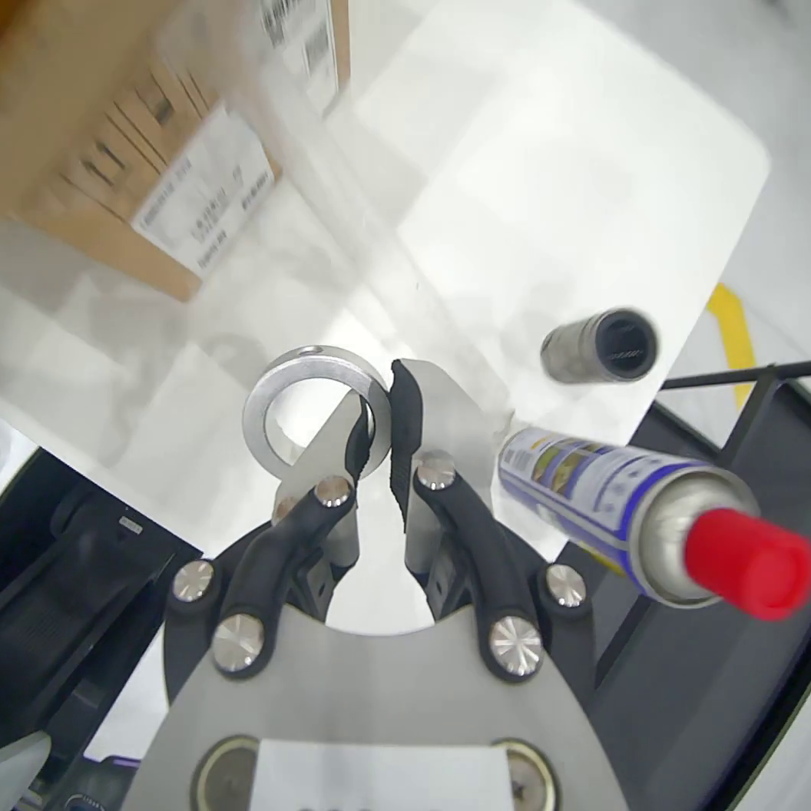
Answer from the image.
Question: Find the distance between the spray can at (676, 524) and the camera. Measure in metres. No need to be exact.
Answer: 0.15 metres

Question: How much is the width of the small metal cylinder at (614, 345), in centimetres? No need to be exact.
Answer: 5 centimetres

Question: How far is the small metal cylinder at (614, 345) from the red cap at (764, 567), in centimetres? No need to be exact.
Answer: 17 centimetres

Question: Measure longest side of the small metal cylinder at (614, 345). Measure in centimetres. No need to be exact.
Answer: 8 centimetres

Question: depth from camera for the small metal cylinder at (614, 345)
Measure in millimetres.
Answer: 254 millimetres

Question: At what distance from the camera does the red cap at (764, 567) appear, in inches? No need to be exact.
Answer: 5 inches

